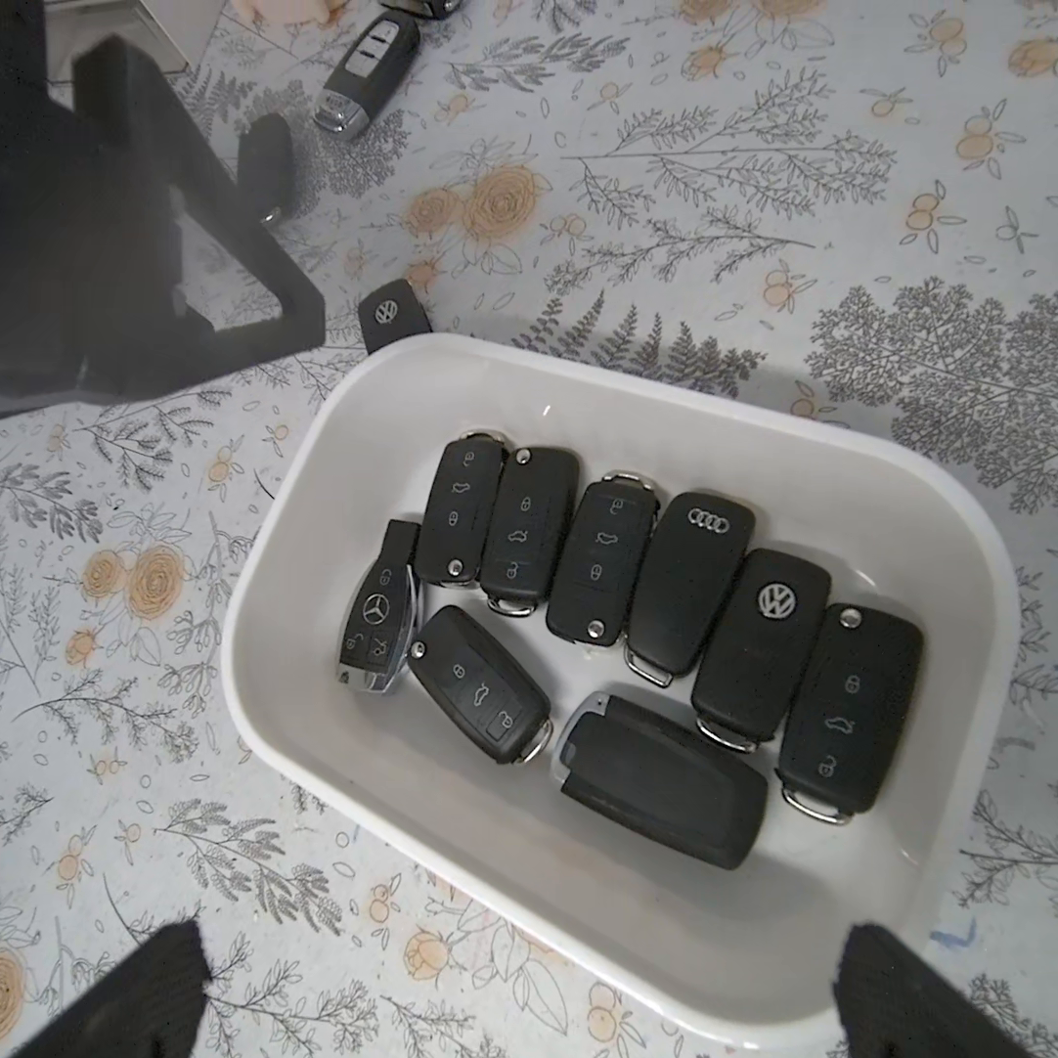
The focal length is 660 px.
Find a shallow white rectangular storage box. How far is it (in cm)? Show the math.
Position in the image: (721, 947)
Opposite edges: (255, 545), (973, 801)
Span in pixels = √((973 − 255)² + (801 − 545)²) = 762 px
Actual span ≈ 24.7 cm
Depth = focal length × actual span / span in pixels = 660 × 24.7 / 762 = 21.4 cm
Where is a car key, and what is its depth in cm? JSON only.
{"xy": [864, 662], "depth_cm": 22.3}
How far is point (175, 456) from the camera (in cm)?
38.0
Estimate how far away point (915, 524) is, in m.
0.20
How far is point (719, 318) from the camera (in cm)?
29.3
